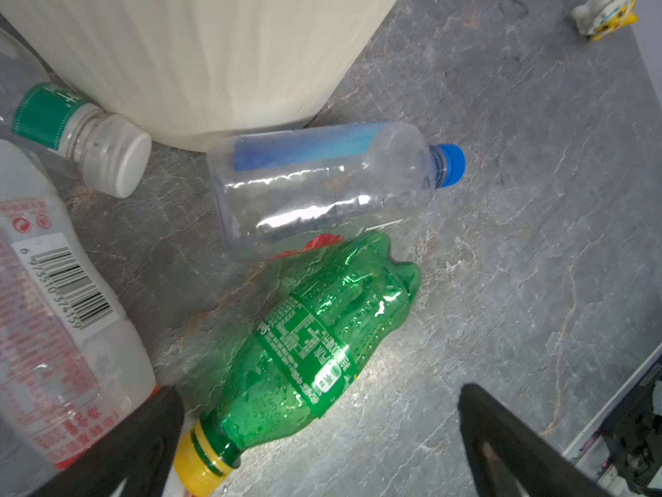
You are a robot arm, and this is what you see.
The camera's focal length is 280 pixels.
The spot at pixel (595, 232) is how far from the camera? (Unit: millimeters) Depth: 336 mm.
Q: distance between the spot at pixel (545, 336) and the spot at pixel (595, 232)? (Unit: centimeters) I'd say 14.2 cm.
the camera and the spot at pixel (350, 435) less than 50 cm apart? yep
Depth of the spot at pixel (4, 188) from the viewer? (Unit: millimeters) The depth is 106 mm.
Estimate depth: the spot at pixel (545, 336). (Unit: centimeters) Approximately 28.9 cm.
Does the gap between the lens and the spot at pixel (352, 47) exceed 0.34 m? nope
